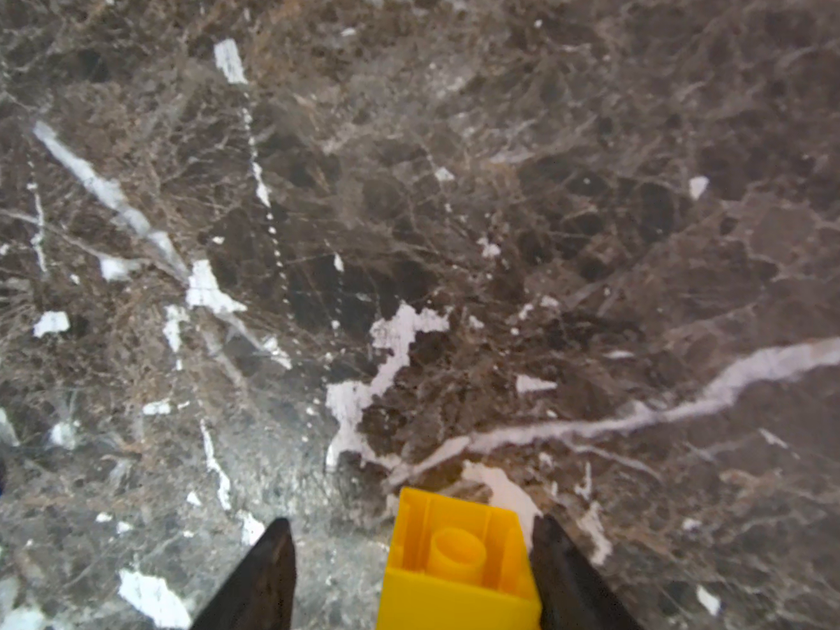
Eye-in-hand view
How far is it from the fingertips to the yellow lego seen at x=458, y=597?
It measures 0.7 inches.
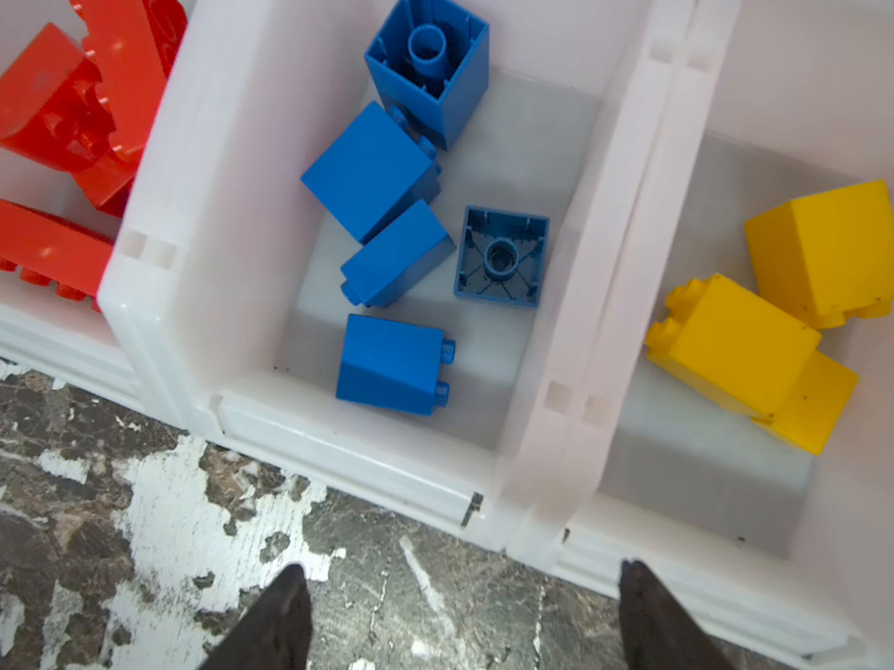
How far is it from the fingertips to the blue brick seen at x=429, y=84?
It measures 6.1 inches.
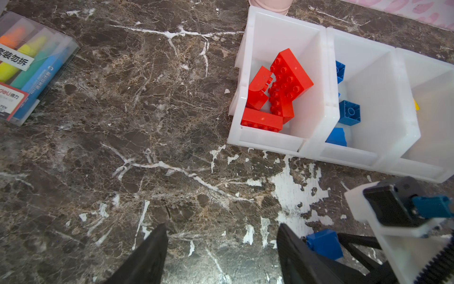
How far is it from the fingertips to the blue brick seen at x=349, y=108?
It measures 12.4 inches.
